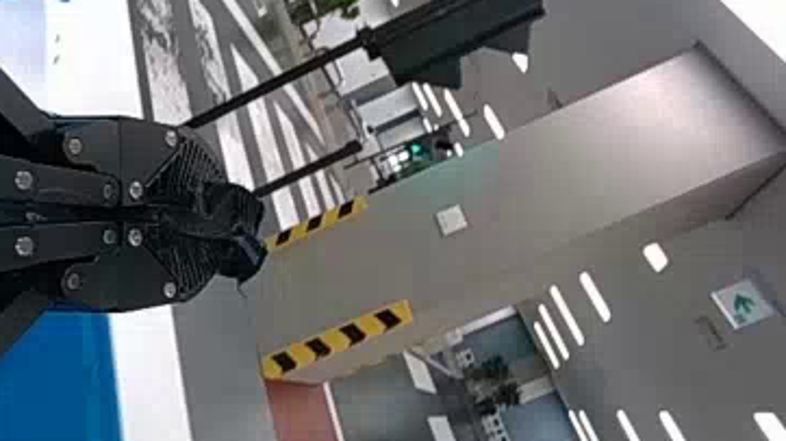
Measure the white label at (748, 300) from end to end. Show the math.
Real size ~ 24.5 cm
Edges: (723, 312), (763, 295)
Size in the image = sqrt((763 - 723)**2 + (312 - 295)**2) = 43 px
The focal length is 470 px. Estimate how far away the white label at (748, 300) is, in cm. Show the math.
Distance from the camera = focal length * real size / size in the image = 470 * 24.5 / 43 = 267.8 cm
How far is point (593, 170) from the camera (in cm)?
229.0
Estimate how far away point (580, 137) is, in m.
2.378
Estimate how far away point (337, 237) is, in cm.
253.2
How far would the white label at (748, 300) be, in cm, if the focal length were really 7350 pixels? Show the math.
Distance from the camera = focal length * real size / size in the image = 7350 * 24.5 / 43 = 4187.8 cm
